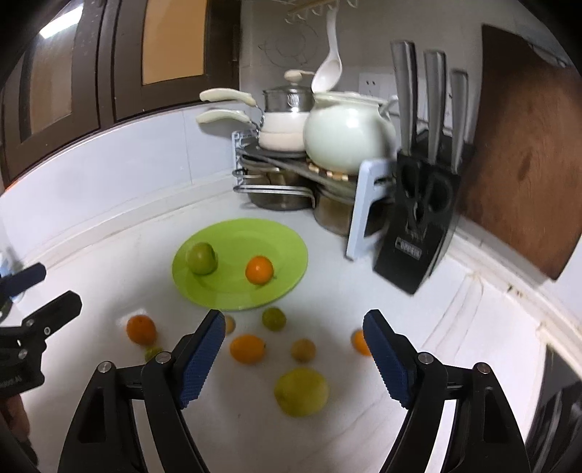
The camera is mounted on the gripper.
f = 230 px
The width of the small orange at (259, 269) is 4.2 centimetres.
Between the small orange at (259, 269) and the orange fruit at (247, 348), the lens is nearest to the orange fruit.
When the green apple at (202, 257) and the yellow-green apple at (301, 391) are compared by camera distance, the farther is the green apple.
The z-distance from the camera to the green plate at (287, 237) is 39.7 centimetres.
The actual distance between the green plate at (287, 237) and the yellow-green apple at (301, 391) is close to 27.2 centimetres.
